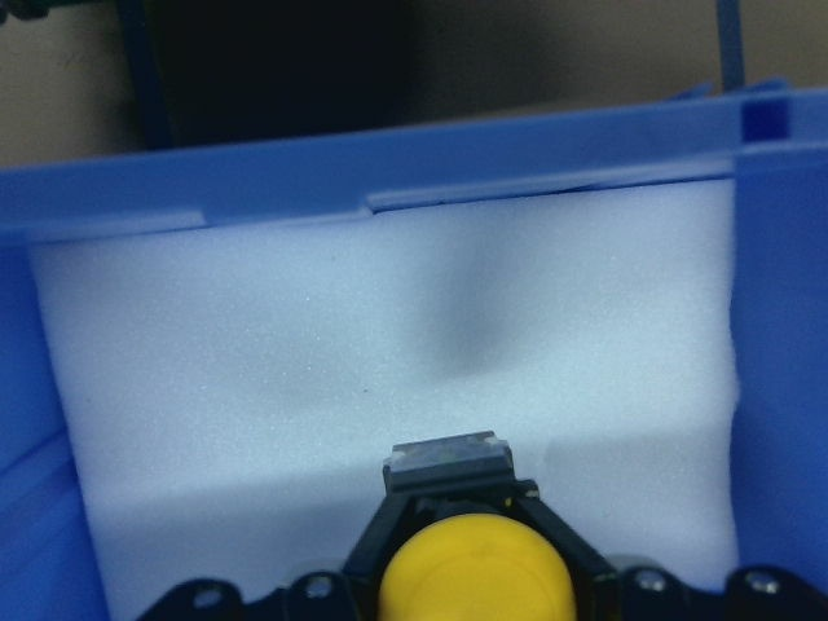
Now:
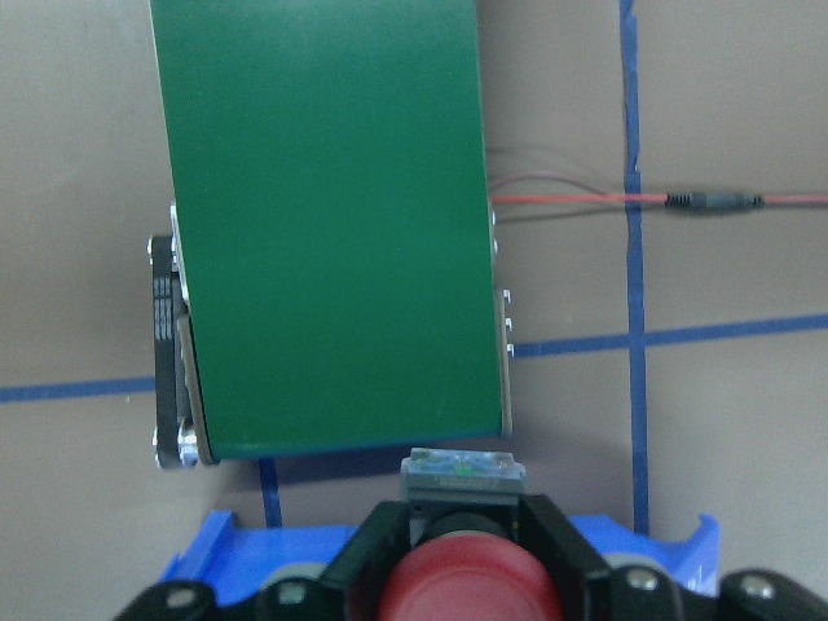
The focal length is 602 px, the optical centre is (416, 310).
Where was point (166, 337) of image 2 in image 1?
out of view
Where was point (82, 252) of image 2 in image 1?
out of view
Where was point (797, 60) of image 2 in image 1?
out of view
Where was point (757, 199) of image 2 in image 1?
out of view
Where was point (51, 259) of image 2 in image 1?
out of view
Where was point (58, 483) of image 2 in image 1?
out of view
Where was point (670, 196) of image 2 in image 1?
out of view
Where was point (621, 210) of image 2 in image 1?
out of view
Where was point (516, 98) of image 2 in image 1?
out of view
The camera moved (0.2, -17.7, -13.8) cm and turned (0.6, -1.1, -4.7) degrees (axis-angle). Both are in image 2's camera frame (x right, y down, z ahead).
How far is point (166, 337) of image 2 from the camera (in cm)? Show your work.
Match in image 1: out of view, so can't triangulate
Estimated depth ~ 30.7 cm
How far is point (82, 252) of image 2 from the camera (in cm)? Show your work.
Match in image 1: out of view, so can't triangulate
Estimated depth ~ 35.8 cm
